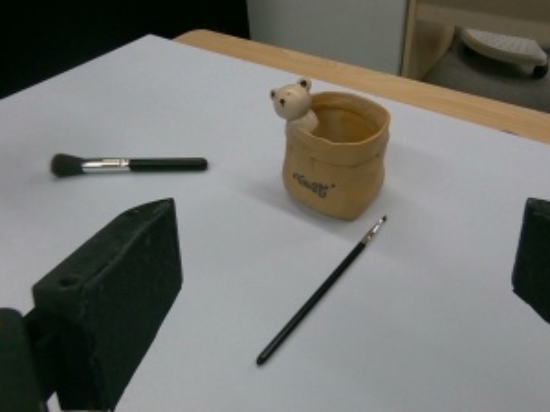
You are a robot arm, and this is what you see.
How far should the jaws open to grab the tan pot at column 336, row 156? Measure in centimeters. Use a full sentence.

Side to side, the width of the tan pot at column 336, row 156 is about 7.5 centimeters.

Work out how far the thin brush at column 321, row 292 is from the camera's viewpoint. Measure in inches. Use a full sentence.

The z-distance from the camera to the thin brush at column 321, row 292 is 10.6 inches.

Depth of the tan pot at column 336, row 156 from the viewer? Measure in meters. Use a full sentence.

The tan pot at column 336, row 156 has a depth from the camera of 0.277 meters.

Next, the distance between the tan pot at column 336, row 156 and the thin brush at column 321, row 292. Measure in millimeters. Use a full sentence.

The distance of the tan pot at column 336, row 156 from the thin brush at column 321, row 292 is about 93 millimeters.

